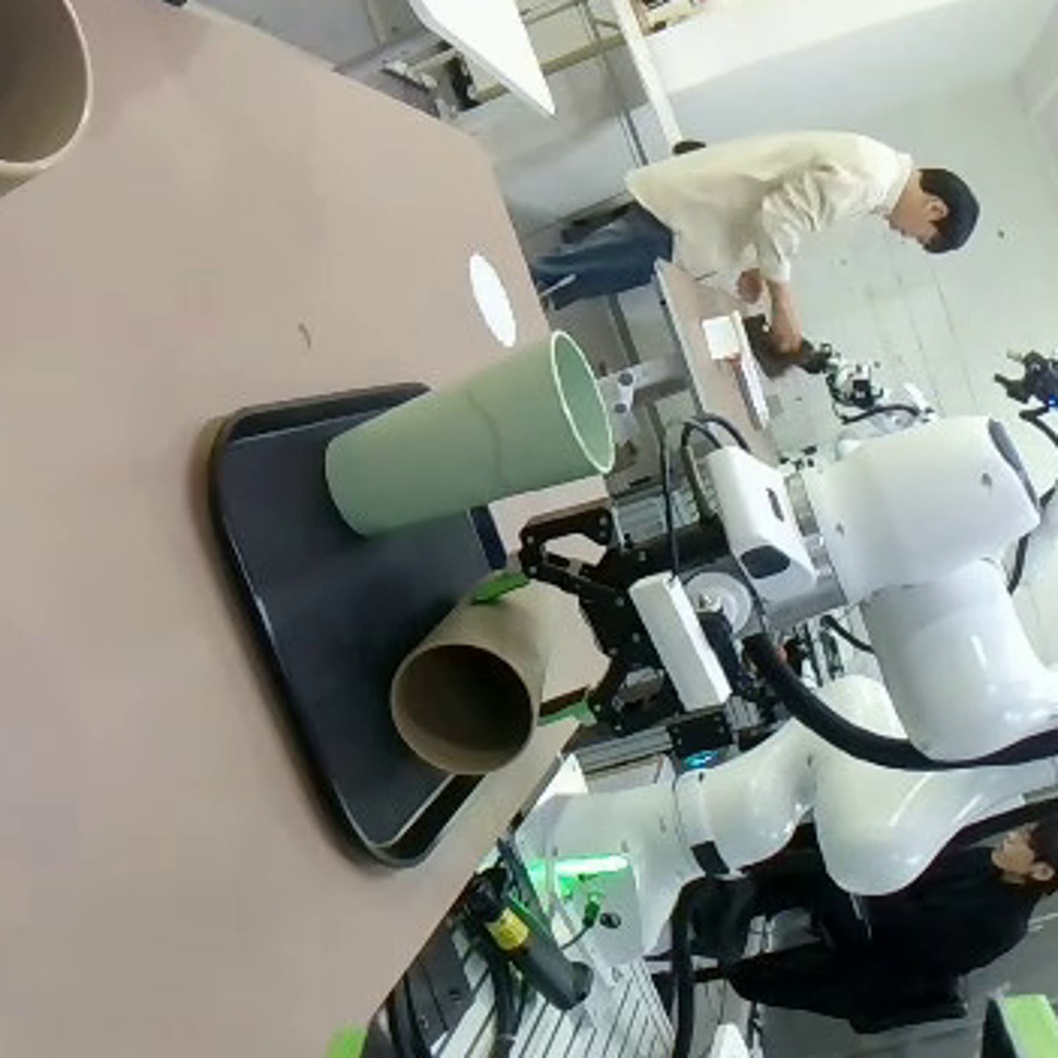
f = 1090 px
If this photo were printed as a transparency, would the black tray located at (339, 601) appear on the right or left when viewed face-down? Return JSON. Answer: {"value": "right"}
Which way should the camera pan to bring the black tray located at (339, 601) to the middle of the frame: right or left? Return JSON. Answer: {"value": "left"}
